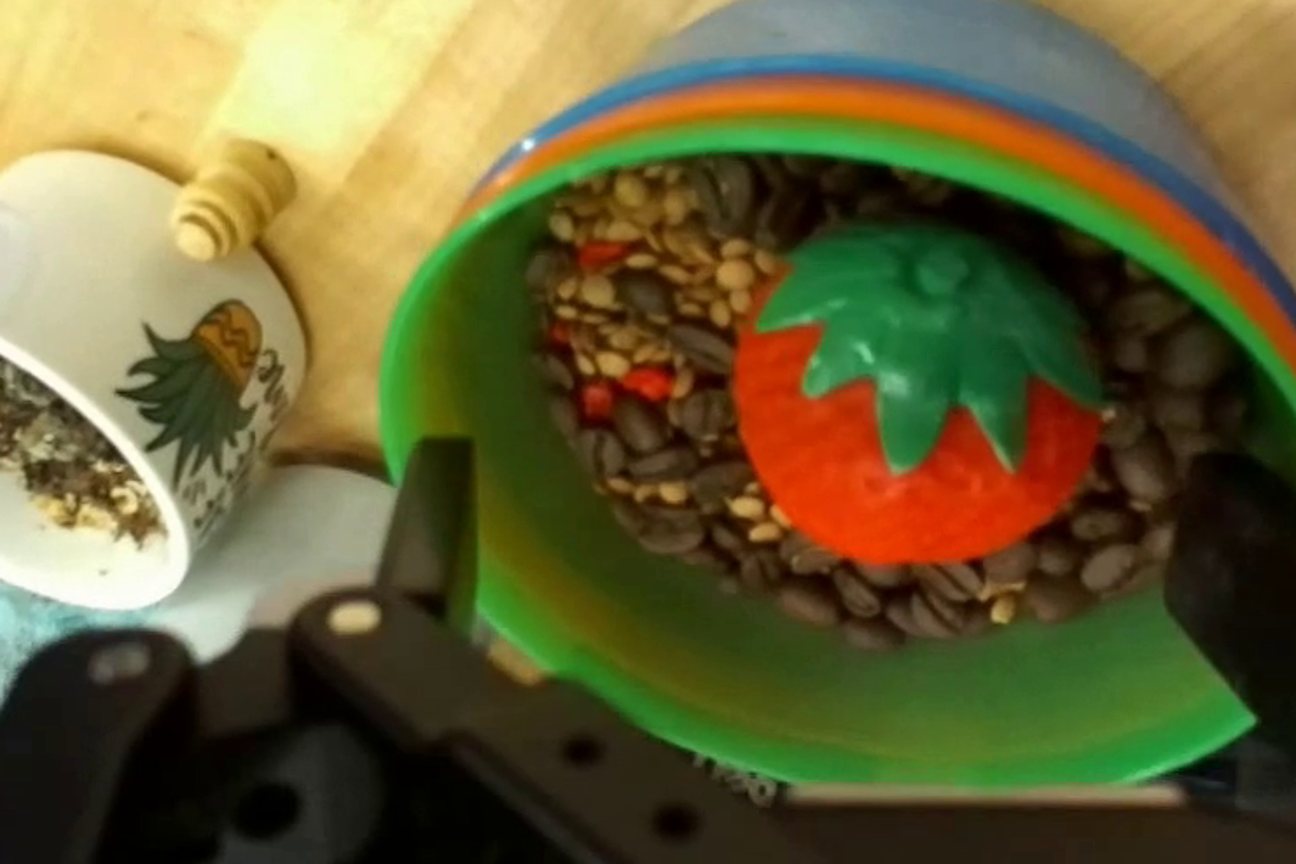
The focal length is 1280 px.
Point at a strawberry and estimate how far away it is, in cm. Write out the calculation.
Location: (913, 376)
Opposite edges: (909, 222), (925, 559)
Size in the image = sqrt((925 - 909)^2 + (559 - 222)^2) = 337 px
Physical size ≈ 4.4 cm
Depth = focal length * physical size / size in the image = 1280 * 4.4 / 337 = 16.7 cm
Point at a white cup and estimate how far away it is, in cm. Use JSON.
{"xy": [51, 275], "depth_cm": 22.8}
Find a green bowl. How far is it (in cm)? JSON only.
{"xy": [1038, 703], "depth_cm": 18.8}
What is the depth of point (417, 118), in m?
0.225
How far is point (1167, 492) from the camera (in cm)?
17.9
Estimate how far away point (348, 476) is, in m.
0.289
